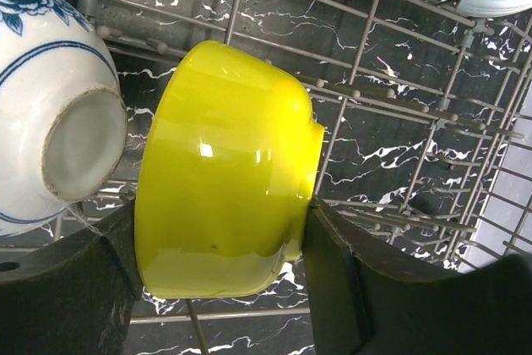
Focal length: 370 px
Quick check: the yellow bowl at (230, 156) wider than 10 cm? no
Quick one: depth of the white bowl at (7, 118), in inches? 4.6 in
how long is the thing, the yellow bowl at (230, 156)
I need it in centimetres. 8.9 cm
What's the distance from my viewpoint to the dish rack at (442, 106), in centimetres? 38.1 cm
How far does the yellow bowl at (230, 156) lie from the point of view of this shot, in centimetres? 11.4 cm
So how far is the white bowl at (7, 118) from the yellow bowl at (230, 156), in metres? 0.073 m
